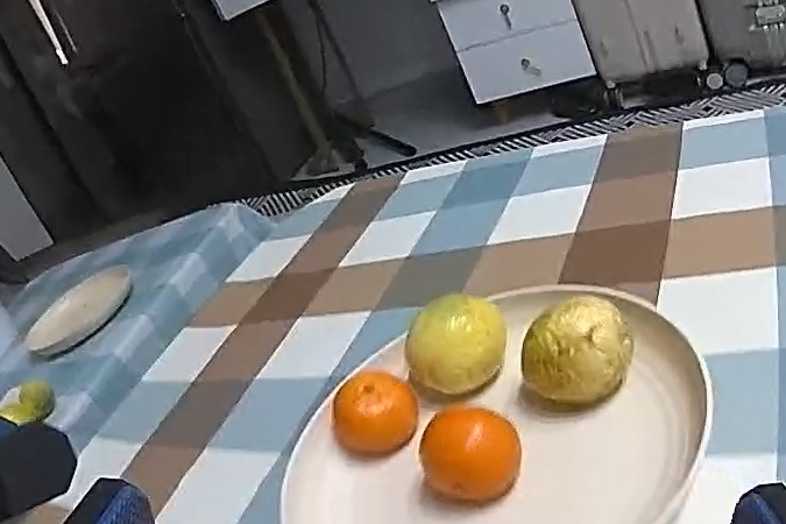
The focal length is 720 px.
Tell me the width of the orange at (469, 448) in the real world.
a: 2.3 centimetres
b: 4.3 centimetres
b
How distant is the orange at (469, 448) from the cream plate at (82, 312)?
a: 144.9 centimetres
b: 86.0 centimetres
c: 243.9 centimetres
b
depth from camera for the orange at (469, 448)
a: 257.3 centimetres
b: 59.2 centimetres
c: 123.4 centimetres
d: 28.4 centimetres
d
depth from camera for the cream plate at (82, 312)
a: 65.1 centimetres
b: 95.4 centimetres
b
